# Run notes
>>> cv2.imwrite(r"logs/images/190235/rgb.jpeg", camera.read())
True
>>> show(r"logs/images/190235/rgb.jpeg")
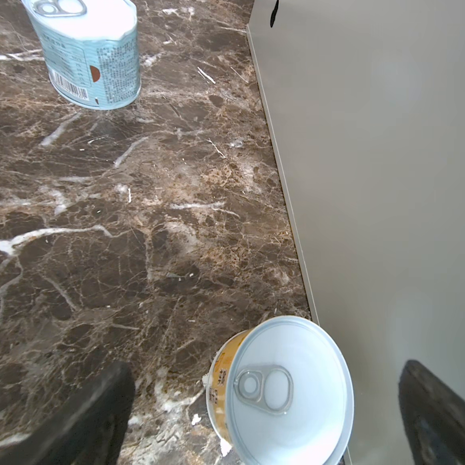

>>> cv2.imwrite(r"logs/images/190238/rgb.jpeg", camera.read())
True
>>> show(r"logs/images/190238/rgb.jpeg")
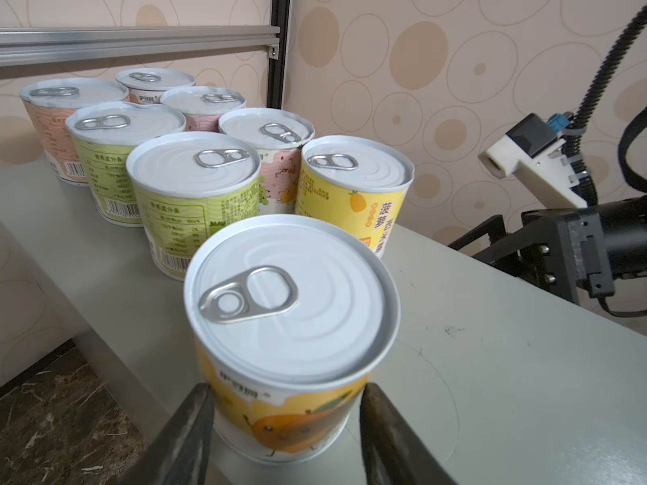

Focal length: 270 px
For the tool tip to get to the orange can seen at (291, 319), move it 0.3 cm right, 3.2 cm up and 0.2 cm forward.
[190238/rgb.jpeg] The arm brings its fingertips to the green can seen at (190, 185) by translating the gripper 4.8 cm left, 4.9 cm up and 8.0 cm forward.
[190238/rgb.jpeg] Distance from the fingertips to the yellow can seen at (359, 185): 11.5 cm.
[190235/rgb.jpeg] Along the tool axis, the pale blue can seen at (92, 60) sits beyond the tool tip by 17.7 cm.
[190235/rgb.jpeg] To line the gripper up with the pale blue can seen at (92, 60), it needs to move 12.9 cm left.
